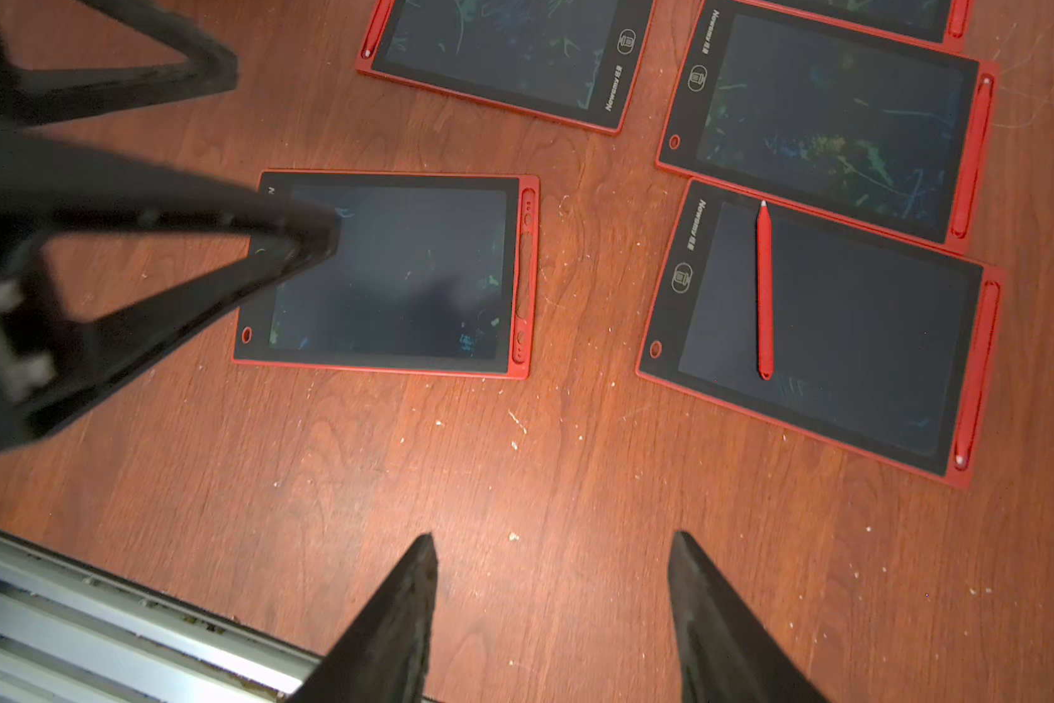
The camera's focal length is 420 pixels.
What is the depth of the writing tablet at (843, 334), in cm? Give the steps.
Actual size ≈ 23.2 cm
Edges: (660, 276), (988, 381)
Size in the image = √((988 − 660)² + (381 − 276)²) = 344 px
Depth = focal length × actual size ÷ size in the image = 420 × 23.2 ÷ 344 = 28.3 cm
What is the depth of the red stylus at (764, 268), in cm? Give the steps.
Actual size ≈ 11.9 cm
Edges: (764, 201), (766, 379)
Size in the image = √((766 − 764)² + (379 − 201)²) = 178 px
Depth = focal length × actual size ÷ size in the image = 420 × 11.9 ÷ 178 = 28.1 cm
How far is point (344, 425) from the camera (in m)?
0.296
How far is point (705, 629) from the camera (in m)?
0.076
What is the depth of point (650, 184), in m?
0.314
